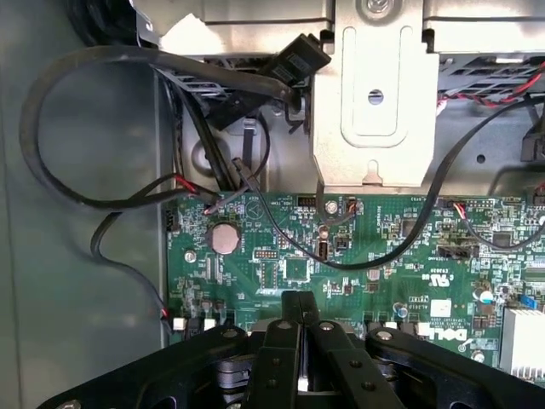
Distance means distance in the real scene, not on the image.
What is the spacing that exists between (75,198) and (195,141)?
13.1 centimetres

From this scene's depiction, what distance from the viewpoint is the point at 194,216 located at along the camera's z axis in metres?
0.227

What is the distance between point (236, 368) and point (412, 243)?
5.80 inches

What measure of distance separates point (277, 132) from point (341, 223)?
0.249 feet

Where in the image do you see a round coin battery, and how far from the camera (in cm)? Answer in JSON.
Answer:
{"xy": [224, 238], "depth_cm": 22.1}

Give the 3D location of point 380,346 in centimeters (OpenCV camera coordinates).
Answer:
(3.2, 4.1, 9.9)

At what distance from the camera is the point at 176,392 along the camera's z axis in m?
0.086

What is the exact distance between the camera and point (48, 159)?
4.90 inches

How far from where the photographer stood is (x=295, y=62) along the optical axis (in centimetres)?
13.1

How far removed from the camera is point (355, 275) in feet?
0.732

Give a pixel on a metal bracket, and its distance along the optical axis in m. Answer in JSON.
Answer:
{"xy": [375, 102], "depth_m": 0.133}

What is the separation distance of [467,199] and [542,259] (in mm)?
63

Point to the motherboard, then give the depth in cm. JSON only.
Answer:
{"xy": [359, 294], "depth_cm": 22.4}

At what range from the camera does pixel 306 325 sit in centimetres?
11.7

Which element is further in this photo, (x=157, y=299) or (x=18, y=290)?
(x=157, y=299)

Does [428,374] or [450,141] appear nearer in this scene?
[428,374]

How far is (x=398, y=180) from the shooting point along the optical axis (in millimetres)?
135

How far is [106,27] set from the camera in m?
0.153

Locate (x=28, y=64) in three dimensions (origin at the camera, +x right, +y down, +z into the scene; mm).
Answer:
(-83, -49, 113)

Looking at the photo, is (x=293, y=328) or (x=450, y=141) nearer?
(x=293, y=328)
